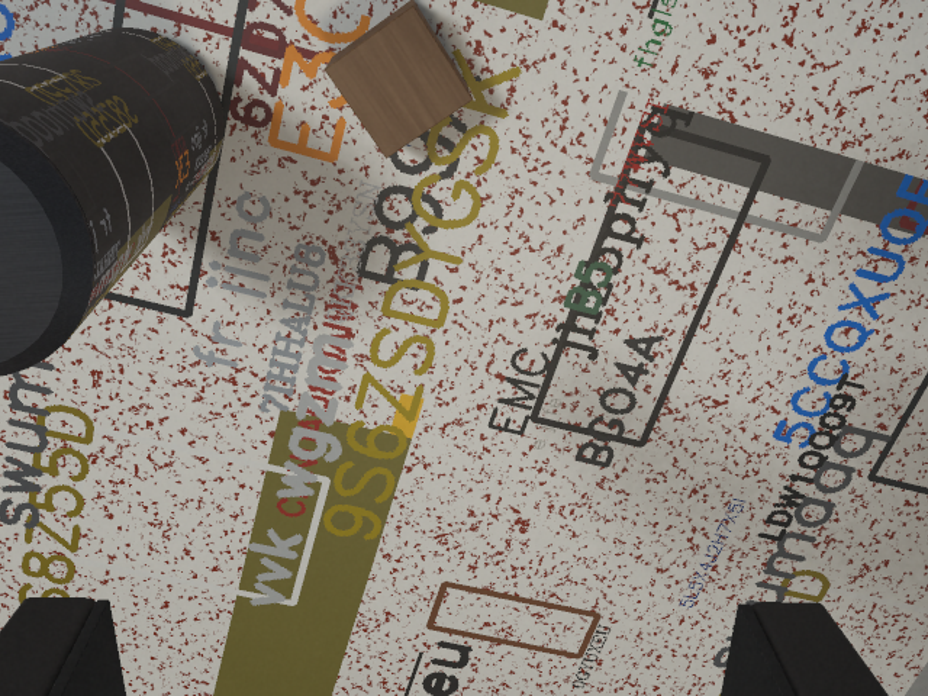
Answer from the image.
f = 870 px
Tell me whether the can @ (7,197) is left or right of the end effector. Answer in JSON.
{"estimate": "left"}

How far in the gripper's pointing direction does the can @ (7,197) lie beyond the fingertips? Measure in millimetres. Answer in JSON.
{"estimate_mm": 68}

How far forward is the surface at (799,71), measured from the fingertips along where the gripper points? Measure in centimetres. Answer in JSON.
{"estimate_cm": 20.7}

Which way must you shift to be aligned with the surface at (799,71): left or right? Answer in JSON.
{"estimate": "right"}

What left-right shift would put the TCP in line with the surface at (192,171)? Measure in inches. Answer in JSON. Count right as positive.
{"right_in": -2.5}

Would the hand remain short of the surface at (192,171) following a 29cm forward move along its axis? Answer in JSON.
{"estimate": false}

